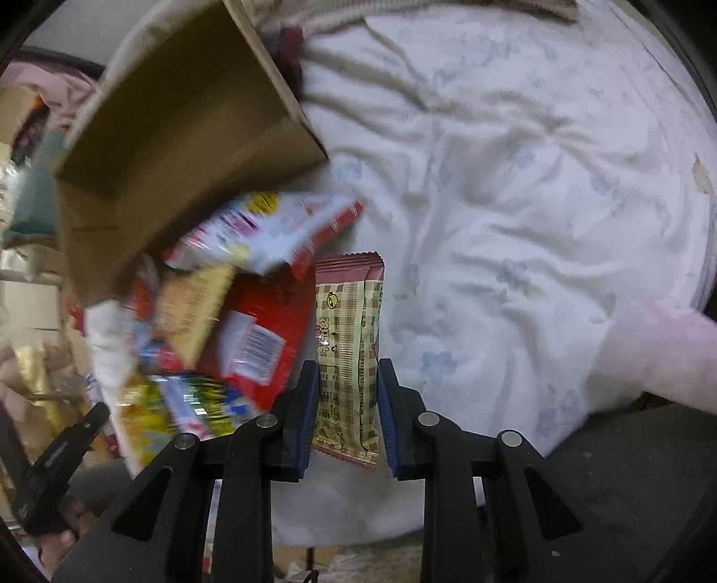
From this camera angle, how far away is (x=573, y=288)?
0.467 ft

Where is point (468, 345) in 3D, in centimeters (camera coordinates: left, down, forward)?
(-8.0, 3.1, 16.8)

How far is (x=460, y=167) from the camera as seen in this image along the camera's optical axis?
172mm

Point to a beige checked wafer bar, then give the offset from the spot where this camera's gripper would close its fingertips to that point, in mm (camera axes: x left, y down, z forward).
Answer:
(348, 345), offset (1, -17, -17)

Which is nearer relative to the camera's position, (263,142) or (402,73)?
(263,142)

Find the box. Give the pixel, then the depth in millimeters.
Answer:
(179, 135), 243 millimeters

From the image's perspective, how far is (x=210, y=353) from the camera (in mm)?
150

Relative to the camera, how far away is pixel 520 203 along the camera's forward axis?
0.158 m

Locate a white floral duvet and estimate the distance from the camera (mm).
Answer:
[515, 202], 159 mm

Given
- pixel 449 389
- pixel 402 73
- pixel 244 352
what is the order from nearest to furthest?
1. pixel 244 352
2. pixel 449 389
3. pixel 402 73

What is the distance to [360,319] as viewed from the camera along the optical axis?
4.31 inches

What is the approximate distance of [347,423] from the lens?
11.4 cm

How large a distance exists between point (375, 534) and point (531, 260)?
25.1 cm

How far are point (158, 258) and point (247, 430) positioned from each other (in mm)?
203

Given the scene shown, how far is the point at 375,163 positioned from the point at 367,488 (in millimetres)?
259

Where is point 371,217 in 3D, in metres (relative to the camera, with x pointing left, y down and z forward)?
(-0.018, -0.061, 0.202)

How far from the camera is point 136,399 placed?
6.98 inches

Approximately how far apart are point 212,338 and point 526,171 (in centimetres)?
24.2

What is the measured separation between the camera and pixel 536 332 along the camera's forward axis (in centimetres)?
15.1

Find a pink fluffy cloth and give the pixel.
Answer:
[658,354]

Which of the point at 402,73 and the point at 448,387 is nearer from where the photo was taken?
the point at 448,387
